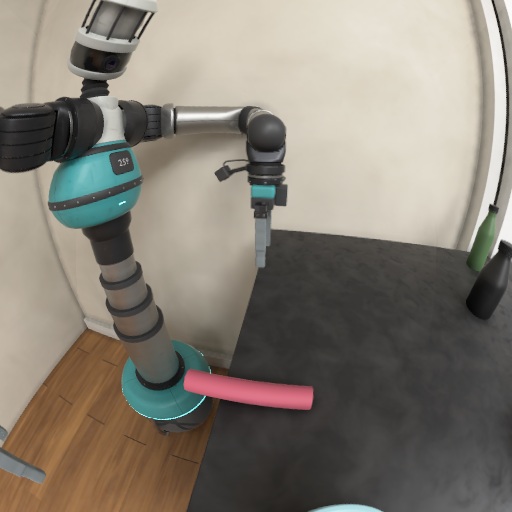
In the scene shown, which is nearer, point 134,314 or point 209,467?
point 209,467

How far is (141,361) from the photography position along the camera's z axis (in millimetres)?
578

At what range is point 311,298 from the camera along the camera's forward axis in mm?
388

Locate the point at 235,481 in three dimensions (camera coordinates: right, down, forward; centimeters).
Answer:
(-1.9, 21.1, 14.0)

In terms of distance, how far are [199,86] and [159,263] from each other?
2.330ft

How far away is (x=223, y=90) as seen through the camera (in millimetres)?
570

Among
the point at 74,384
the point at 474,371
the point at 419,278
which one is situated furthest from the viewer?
the point at 74,384

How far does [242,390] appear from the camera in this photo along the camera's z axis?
0.21 metres

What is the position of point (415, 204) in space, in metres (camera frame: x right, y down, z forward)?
(0.543, -0.175, 0.636)

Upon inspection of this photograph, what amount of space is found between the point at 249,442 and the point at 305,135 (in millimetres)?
712

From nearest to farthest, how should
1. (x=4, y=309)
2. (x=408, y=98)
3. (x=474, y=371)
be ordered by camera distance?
(x=474, y=371), (x=408, y=98), (x=4, y=309)

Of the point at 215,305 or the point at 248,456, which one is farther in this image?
the point at 215,305

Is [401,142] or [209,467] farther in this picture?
[401,142]

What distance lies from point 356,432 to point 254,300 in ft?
0.85

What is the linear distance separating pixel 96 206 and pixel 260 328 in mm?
358

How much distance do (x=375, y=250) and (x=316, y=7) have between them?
2.536ft

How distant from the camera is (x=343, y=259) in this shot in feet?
1.67

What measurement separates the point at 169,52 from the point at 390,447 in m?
1.05

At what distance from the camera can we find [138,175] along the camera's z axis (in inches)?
16.99

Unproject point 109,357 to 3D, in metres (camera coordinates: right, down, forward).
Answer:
(-0.913, 0.633, 1.128)

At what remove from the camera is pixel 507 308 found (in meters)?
0.30

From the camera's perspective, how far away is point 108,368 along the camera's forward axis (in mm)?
1057

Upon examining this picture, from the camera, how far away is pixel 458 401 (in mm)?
175
